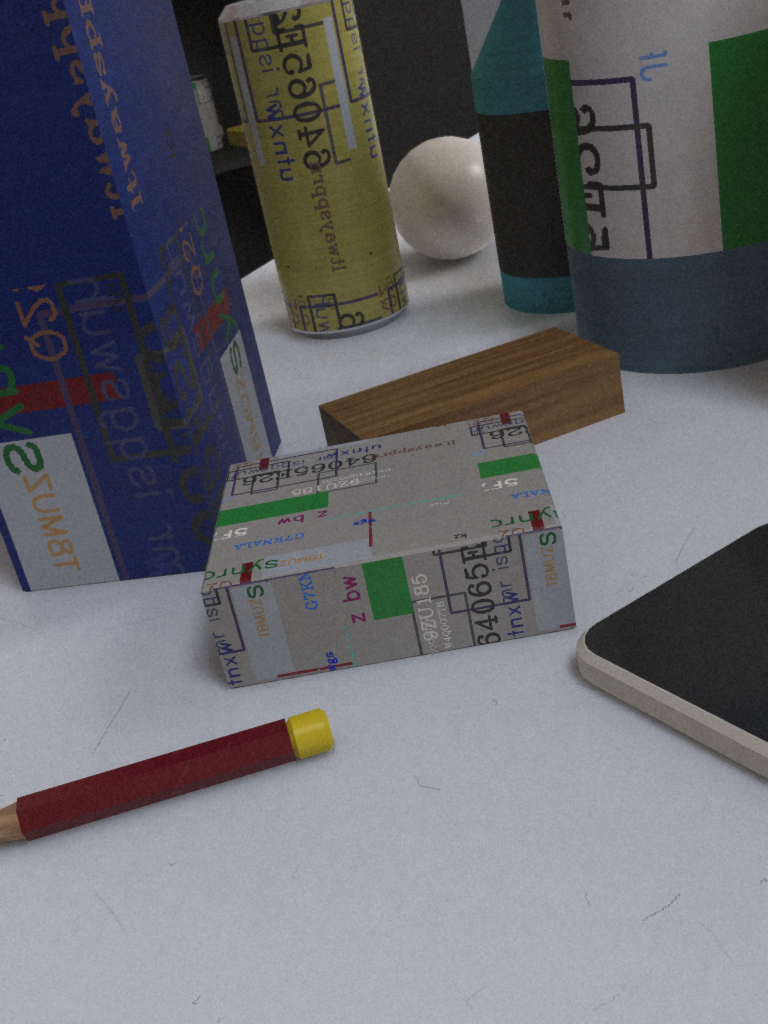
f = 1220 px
Who's closer to the camera, the block seen at (491, 384) or the ball seen at (442, 199)?

the block

Who's closer to the camera, the can seen at (316, 162) or the box seen at (385, 552)?

the box

Who's closer to the camera, the spot at pixel (131, 927) or the spot at pixel (175, 370)?

the spot at pixel (131, 927)

Who's closer to the camera, the spot at pixel (669, 282) or the spot at pixel (388, 662)?

the spot at pixel (388, 662)

Who's closer to the camera, the spot at pixel (220, 486) or the spot at pixel (608, 645)?

the spot at pixel (608, 645)

In this picture, how far from the camera is the spot at pixel (449, 38)?

1942 mm

